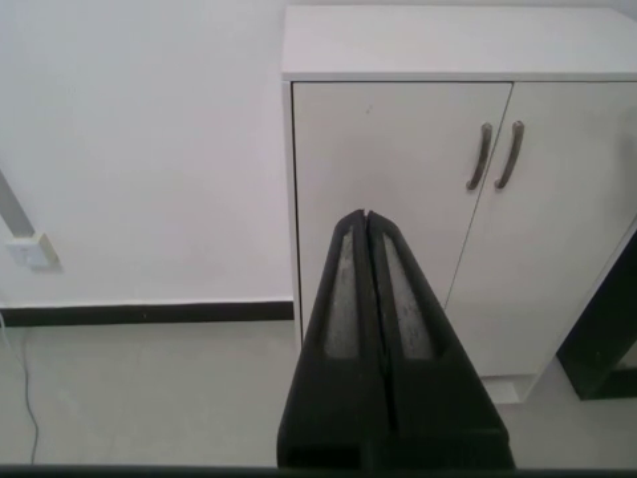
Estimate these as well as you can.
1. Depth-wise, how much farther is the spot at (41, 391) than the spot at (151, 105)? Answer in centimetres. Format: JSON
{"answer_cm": 28.8}
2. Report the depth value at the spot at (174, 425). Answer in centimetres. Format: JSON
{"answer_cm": 108.8}
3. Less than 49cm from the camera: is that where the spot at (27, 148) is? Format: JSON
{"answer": false}
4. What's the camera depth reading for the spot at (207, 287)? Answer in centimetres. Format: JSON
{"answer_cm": 121.8}
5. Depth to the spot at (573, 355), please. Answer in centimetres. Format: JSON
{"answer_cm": 112.9}
